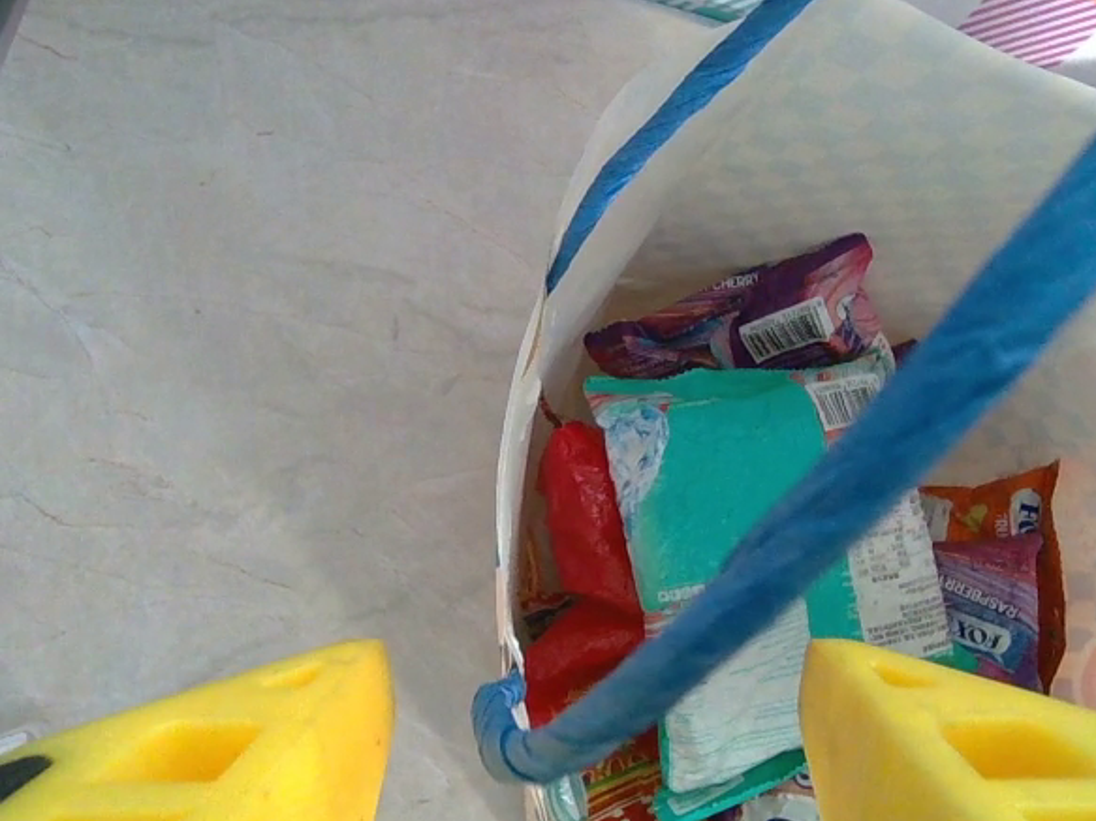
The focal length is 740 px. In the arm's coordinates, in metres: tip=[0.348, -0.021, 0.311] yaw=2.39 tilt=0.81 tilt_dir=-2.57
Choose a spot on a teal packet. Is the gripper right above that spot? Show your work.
Teal packet: at (734, 493)
Spot straight below the gripper: (444, 655)
Gap right in the picture ≈ 0.082 m
Gap up in the picture ≈ 0.052 m
Picture right, in the arm's axes = (cos(yaw), sin(yaw)) = (cos(2.39), sin(2.39)) = (-0.731, 0.683)
Picture up, in the arm's axes = (-sin(yaw), cos(yaw)) = (-0.683, -0.731)
Move = gap right × picture right + gap up × picture up = 0.082 × (-0.731, 0.683) + 0.052 × (-0.683, -0.731) = (-0.095, 0.018) m
Target = tip + move = (0.348, -0.021) + (-0.095, 0.018) = (0.253, -0.003) m
Distance to move = √((-0.095)² + 0.018²) = 0.097 m
Lined up (within 0.02 m)? 0.097 ≥ 0.02, so no
